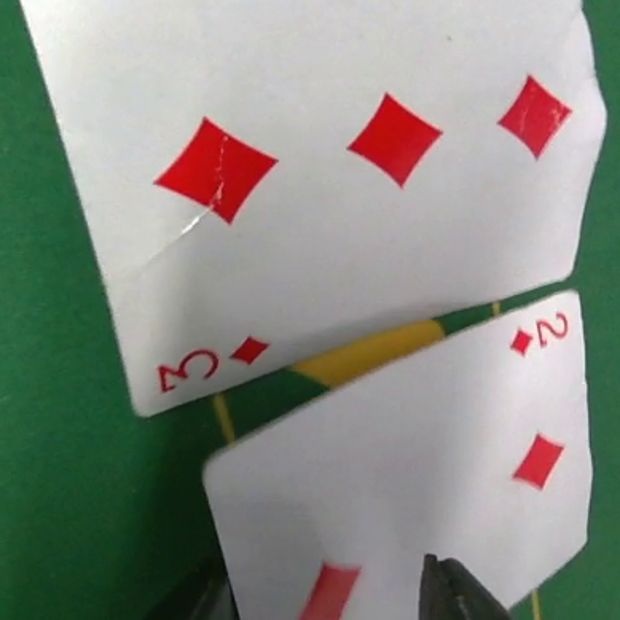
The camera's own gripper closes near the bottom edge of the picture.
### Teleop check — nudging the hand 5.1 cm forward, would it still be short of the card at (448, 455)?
No.

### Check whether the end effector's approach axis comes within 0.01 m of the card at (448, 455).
No.

